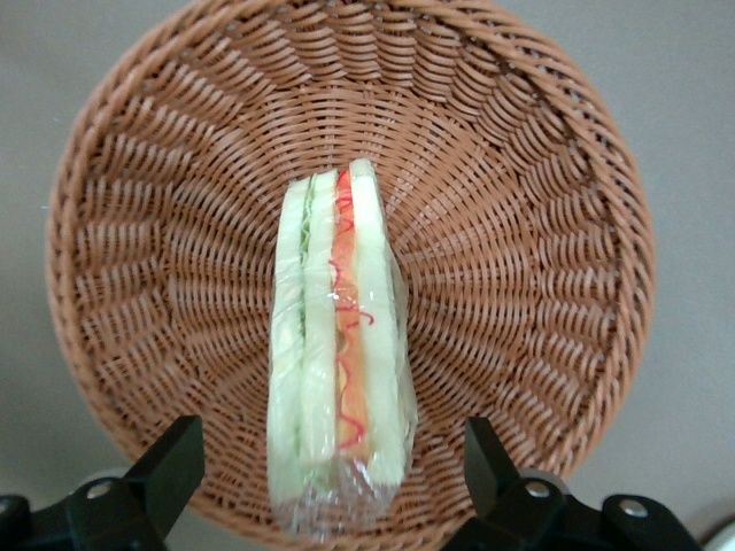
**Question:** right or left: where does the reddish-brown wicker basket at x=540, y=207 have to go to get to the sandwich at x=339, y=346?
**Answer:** left

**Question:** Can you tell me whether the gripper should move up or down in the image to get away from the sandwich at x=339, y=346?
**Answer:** down

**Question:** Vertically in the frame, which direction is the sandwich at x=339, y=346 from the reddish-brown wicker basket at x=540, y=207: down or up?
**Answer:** down

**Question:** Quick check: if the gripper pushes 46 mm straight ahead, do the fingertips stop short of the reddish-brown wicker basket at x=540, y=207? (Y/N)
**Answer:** Y

